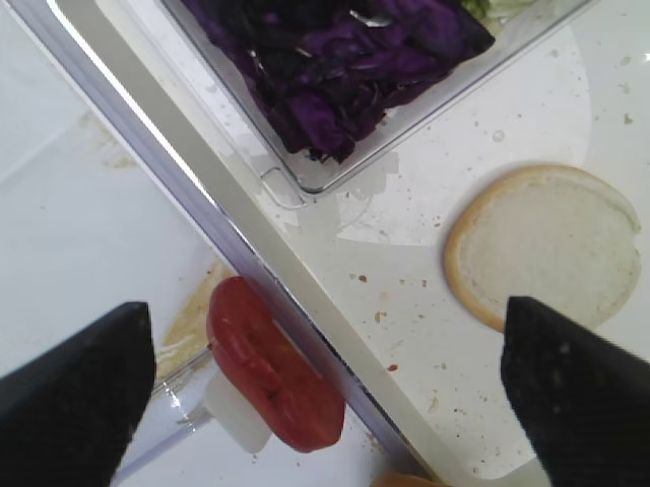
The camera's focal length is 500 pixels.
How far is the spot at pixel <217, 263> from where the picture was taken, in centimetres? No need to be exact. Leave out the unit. 26
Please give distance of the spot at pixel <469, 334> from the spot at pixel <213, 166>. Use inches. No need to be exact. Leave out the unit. 6
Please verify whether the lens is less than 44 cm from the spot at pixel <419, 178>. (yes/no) yes
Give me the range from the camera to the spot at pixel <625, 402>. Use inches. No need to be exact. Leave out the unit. 3
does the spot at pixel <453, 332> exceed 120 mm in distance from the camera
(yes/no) yes
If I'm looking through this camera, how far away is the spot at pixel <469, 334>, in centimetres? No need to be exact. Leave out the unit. 27
